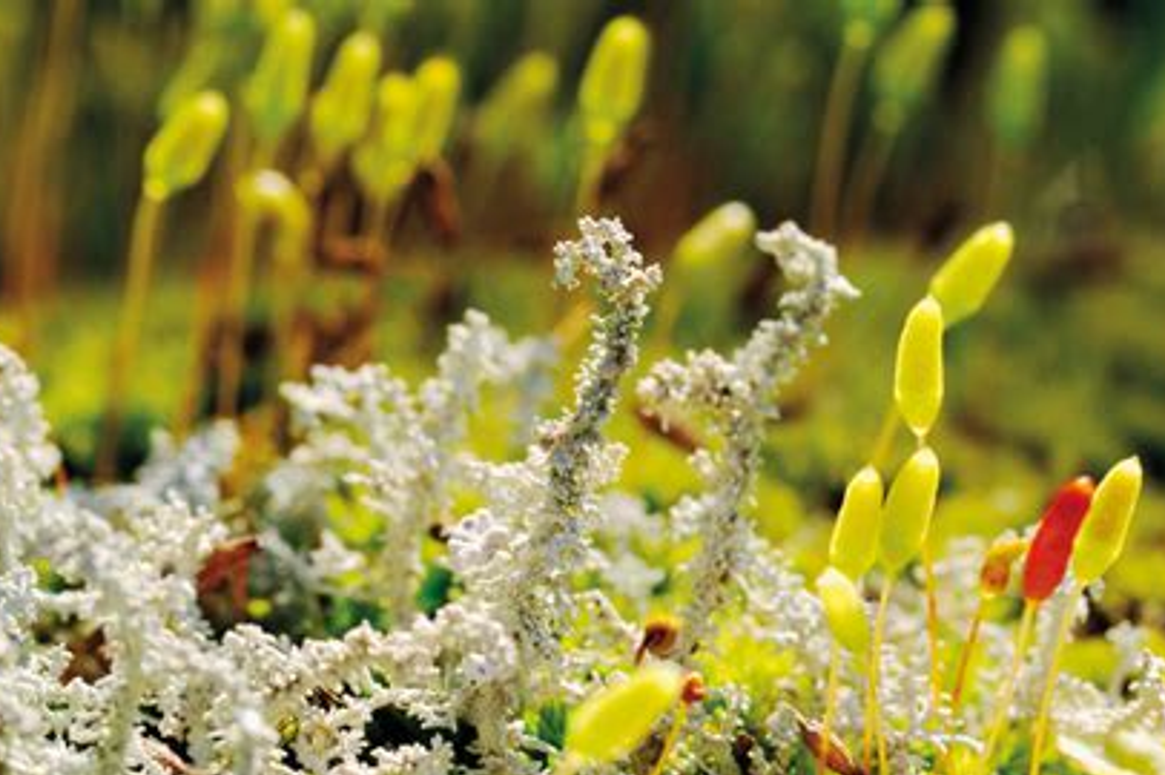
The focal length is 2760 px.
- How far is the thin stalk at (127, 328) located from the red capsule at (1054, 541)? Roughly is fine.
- 2 inches.
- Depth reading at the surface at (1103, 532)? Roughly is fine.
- 3 inches.
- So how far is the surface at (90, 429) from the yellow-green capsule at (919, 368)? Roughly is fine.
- 2 inches.
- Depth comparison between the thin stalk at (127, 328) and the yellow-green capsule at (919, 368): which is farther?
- The thin stalk.
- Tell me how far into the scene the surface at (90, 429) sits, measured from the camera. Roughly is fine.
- 5 inches.
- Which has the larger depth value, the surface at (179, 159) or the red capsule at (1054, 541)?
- The surface at (179, 159).
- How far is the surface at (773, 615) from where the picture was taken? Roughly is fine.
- 3 inches.
